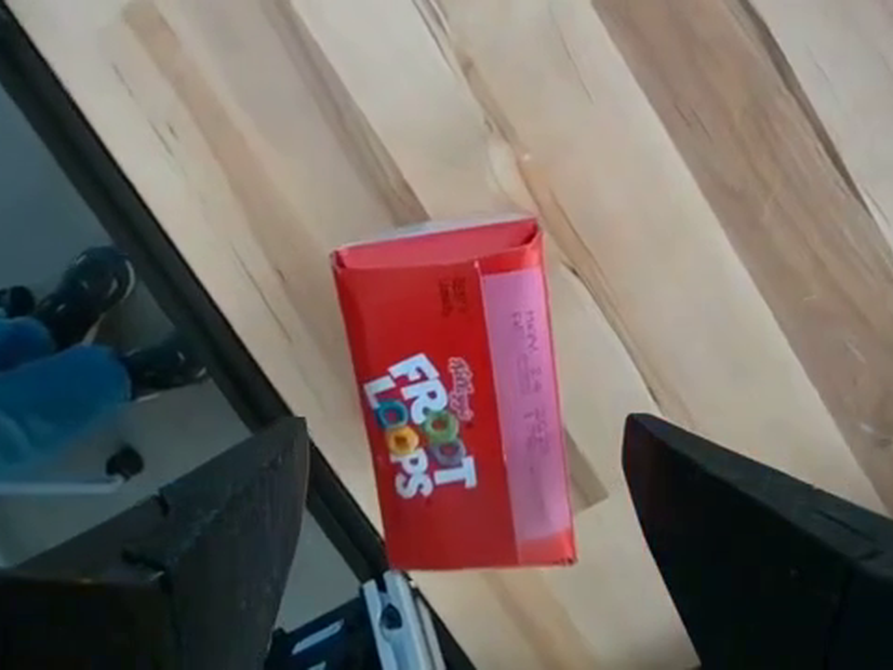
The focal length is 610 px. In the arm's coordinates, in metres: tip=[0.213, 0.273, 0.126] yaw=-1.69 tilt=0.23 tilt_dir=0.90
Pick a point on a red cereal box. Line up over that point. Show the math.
Red cereal box: at (449, 402)
Where the gripper would land: (480, 418)
Offset right in the picture: about -0.006 m
Offset up in the picture: about 0.003 m
Picture right, in the arm's axes = (cos(yaw), sin(yaw)) = (cos(-1.69), sin(-1.69)) = (-0.119, -0.993)
Picture up, in the arm's axes = (-sin(yaw), cos(yaw)) = (0.993, -0.119)
Move = offset right * picture right + offset up * picture up = -0.006 * (-0.119, -0.993) + 0.003 * (0.993, -0.119) = (0.004, 0.006) m
New position = tip + move = (0.213, 0.273) + (0.004, 0.006) = (0.217, 0.279) m
Length of the move = sqrt(0.004^2 + 0.006^2) = 0.007 m
Lined up before moving (within 0.02 m)? 0.007 < 0.02, so yes
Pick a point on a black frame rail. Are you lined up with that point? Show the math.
Black frame rail: at (144, 242)
Where the gripper would land: (480, 418)
Offset right in the picture: about -0.155 m
Offset up in the picture: about 0.022 m
Picture right, in the arm's axes = (cos(yaw), sin(yaw)) = (cos(-1.69), sin(-1.69)) = (-0.119, -0.993)
Picture up, in the arm's axes = (-sin(yaw), cos(yaw)) = (0.993, -0.119)
Move = offset right * picture right + offset up * picture up = -0.155 * (-0.119, -0.993) + 0.022 * (0.993, -0.119) = (0.040, 0.151) m
New position = tip + move = (0.213, 0.273) + (0.040, 0.151) = (0.253, 0.424) m
Length of the move = sqrt(0.040^2 + 0.151^2) = 0.156 m
Lined up (within 0.02 m)? 0.156 >= 0.02, so no
